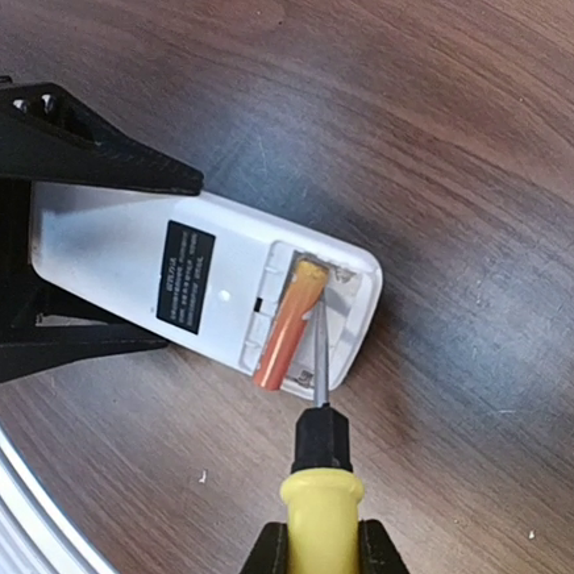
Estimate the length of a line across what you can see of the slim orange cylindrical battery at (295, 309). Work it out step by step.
Actual span ≈ 4.4 cm
Edges: (262, 388), (316, 262)
Apparent span = √((316 − 262)² + (388 − 262)²) = 137 px
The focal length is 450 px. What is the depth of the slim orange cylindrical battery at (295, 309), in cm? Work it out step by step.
Depth = focal length × actual span ÷ apparent span = 450 × 4.4 ÷ 137 = 14.5 cm
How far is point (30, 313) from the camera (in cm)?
15.1
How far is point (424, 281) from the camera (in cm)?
16.1
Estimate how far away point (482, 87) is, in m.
0.160
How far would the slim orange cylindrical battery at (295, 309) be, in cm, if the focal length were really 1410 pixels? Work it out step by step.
Depth = focal length × actual span ÷ apparent span = 1410 × 4.4 ÷ 137 = 45.3 cm
